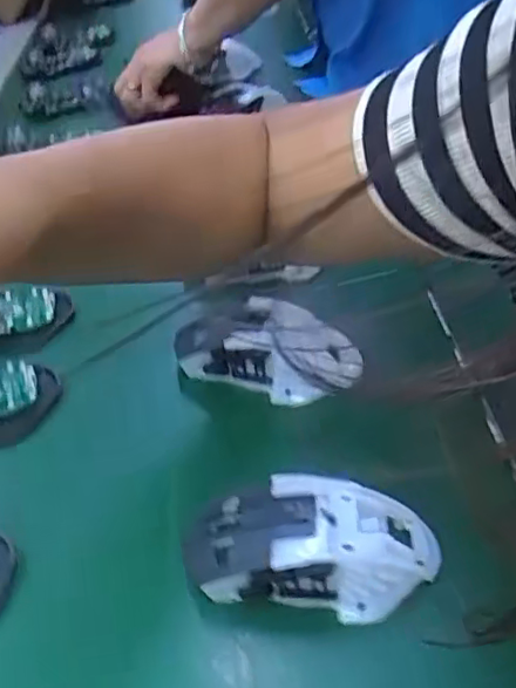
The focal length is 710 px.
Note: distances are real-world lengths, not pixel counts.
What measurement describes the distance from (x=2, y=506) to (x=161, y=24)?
1.196 metres

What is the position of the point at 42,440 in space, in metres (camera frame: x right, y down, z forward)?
(-0.131, 0.061, 0.428)

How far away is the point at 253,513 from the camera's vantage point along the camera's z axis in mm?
321

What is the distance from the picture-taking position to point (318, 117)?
382mm

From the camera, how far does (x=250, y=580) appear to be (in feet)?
0.987

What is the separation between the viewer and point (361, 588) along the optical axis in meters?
0.303

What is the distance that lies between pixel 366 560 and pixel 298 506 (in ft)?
0.125

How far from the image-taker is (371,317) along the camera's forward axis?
48.9 cm

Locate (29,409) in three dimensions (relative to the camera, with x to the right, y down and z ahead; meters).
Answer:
(-0.138, 0.043, 0.426)

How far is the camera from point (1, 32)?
113.2 centimetres

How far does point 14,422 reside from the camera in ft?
1.379

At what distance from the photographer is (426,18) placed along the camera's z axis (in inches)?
27.43

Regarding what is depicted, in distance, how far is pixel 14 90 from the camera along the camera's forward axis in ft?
2.967

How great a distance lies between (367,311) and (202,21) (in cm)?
34.3

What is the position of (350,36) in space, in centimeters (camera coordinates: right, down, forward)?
(9.2, -29.9, 74.5)
